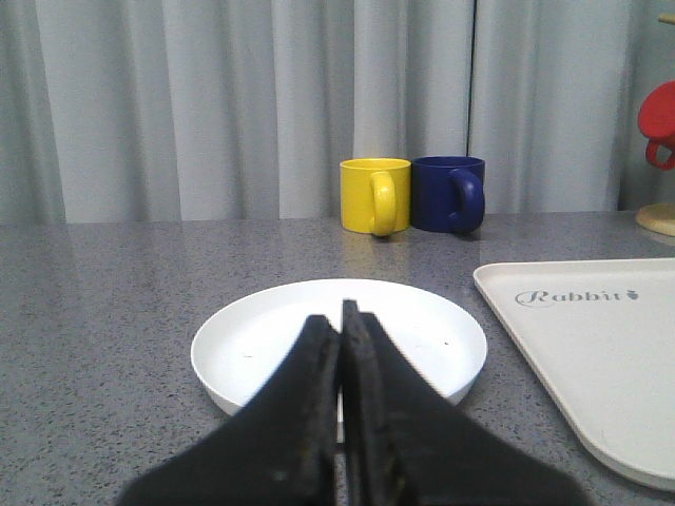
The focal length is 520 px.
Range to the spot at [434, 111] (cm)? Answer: 67.2
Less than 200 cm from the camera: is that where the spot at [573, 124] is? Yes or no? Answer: Yes.
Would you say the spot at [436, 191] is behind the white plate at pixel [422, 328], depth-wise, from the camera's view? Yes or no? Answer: Yes.
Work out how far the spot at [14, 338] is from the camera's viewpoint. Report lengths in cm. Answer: 39.1
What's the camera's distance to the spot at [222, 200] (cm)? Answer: 71.8
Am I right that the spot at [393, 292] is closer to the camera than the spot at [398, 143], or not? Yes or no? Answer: Yes.
